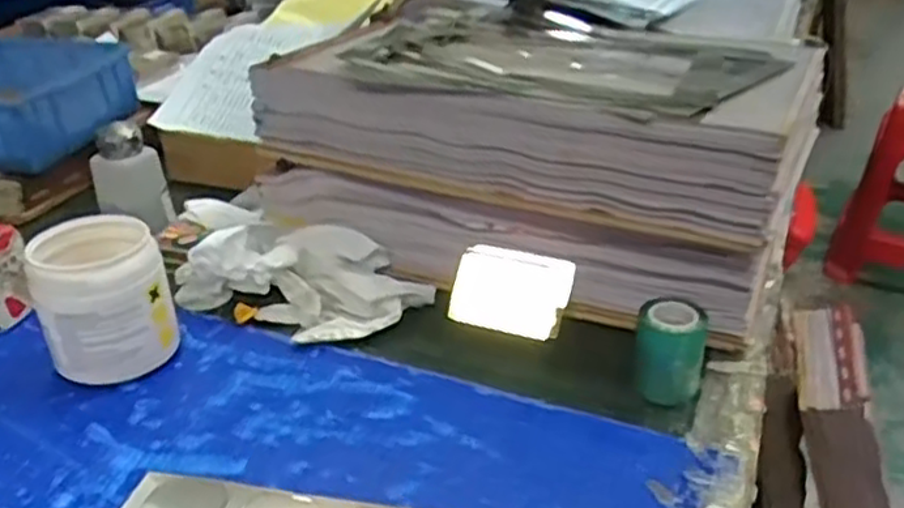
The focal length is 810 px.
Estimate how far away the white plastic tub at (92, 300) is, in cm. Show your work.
Edge pixels: (81, 218), (123, 383)
True size ≈ 13.5 cm
Size in pixels = √((123 - 81)² + (383 - 218)²) = 170 px
Depth = focal length · true size / size in pixels = 810 · 13.5 / 170 = 64.3 cm
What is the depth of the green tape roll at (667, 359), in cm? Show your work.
Edge pixels: (676, 297), (662, 406)
True size ≈ 8.1 cm
Size in pixels = √((676 - 662)² + (406 - 297)²) = 110 px
Depth = focal length · true size / size in pixels = 810 · 8.1 / 110 = 59.6 cm
